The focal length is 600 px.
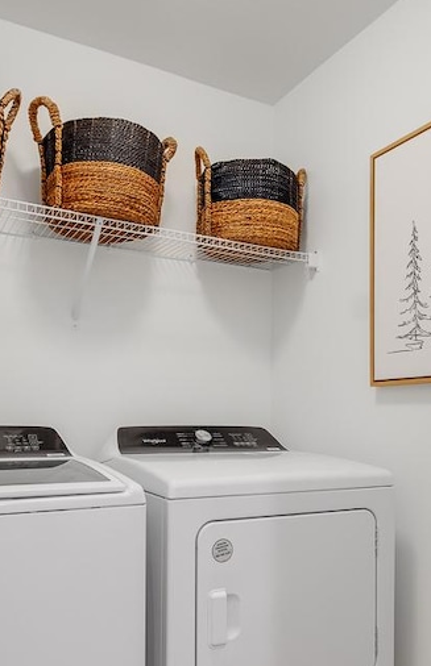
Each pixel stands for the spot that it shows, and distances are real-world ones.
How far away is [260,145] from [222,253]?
0.63 meters

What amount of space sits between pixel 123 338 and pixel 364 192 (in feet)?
3.27

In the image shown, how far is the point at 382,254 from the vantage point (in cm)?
198

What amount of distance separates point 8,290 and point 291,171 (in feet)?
3.71

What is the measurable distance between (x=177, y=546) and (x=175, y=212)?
1.42 metres

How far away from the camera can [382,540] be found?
168cm

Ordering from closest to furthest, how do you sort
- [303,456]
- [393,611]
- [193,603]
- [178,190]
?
1. [193,603]
2. [393,611]
3. [303,456]
4. [178,190]

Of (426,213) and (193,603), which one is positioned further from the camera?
(426,213)

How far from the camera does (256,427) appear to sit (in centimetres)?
237

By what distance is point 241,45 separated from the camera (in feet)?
7.59

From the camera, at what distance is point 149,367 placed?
230cm

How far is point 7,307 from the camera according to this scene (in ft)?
6.79

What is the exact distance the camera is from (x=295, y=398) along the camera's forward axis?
242 centimetres

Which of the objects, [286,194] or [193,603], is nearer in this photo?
[193,603]

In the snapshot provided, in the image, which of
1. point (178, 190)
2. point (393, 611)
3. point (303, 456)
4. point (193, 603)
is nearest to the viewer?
point (193, 603)

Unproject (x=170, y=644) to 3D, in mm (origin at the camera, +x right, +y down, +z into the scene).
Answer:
(-107, 745, 1351)

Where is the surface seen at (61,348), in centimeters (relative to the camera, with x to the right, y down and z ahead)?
(-55, 6, 215)

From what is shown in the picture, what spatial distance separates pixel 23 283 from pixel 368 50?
4.66 feet

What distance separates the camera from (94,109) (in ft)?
7.58

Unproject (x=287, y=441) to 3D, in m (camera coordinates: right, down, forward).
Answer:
(0.30, 0.46, 2.44)

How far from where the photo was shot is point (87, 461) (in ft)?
5.41

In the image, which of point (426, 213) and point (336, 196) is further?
point (336, 196)

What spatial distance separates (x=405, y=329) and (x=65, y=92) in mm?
1442
